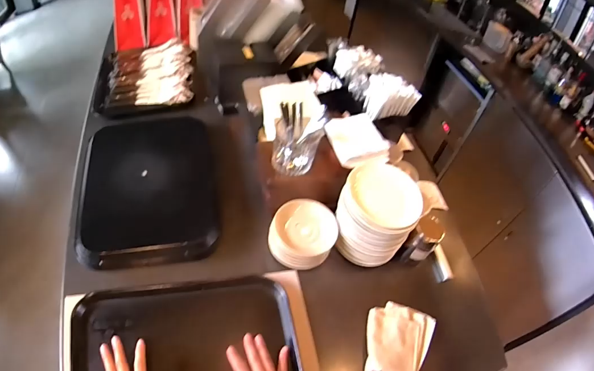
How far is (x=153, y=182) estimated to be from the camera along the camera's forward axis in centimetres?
68.0

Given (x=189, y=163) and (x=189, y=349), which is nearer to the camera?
(x=189, y=349)

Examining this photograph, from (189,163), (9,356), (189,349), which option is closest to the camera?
(189,349)

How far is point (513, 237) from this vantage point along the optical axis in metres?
1.447

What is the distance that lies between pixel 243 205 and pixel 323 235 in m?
0.177

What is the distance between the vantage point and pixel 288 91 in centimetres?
79.2

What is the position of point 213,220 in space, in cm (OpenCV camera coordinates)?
(-16.2, 6.8, 66.9)

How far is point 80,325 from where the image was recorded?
1.596ft

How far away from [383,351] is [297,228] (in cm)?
27.7

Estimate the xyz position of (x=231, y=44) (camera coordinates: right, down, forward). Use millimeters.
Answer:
(-167, -408, 930)

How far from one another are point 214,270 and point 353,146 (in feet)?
1.164

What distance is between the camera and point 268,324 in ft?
1.854

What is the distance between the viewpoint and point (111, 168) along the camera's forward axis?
0.682m

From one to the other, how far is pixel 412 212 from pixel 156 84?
2.525 ft

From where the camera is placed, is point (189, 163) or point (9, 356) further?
point (9, 356)

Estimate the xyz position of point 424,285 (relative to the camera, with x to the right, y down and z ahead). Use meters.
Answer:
(0.280, 0.202, 0.695)

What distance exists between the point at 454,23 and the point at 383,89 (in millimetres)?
1888

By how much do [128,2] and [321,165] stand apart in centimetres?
88.8

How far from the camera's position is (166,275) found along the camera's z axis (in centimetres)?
58.5

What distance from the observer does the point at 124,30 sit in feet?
3.413

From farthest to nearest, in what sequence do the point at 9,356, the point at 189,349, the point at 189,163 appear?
the point at 9,356 → the point at 189,163 → the point at 189,349

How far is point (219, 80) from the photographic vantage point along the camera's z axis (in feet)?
3.097
